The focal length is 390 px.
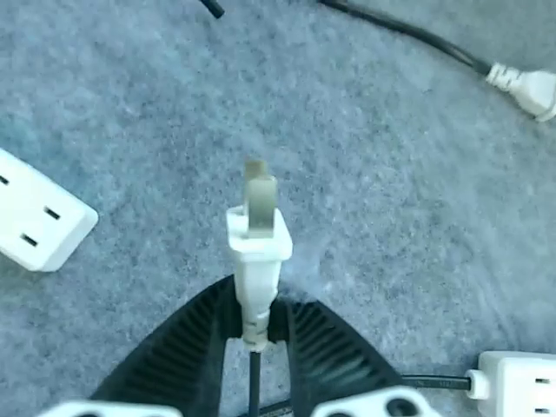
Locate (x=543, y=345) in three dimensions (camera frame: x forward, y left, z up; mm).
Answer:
(188, -123, -66)

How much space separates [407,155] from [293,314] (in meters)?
0.110

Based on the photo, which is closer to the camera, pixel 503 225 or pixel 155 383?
pixel 155 383

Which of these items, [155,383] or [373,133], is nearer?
[155,383]

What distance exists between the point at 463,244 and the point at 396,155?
53 millimetres

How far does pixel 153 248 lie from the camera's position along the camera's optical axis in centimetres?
16.3

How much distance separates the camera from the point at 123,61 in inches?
6.65

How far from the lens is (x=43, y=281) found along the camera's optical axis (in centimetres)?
15.6

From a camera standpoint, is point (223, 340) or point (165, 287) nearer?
point (223, 340)

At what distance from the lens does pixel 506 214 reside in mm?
191

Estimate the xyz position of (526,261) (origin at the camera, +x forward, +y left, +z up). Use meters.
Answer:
(0.191, -0.116, -0.026)

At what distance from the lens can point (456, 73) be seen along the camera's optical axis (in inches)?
7.66

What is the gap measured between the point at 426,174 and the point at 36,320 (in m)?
0.178

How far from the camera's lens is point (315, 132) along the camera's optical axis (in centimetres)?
18.0

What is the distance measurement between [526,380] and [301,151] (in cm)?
13.9

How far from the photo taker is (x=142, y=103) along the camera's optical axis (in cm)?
16.9

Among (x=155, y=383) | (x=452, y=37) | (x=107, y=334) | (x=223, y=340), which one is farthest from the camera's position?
(x=452, y=37)

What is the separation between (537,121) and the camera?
0.655 ft

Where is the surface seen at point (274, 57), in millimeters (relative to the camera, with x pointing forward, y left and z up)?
(180, 6, 69)

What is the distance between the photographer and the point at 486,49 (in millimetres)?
199

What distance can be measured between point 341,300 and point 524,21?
17.3cm

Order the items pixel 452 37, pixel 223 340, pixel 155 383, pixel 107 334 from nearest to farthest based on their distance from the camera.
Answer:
pixel 155 383 < pixel 223 340 < pixel 107 334 < pixel 452 37
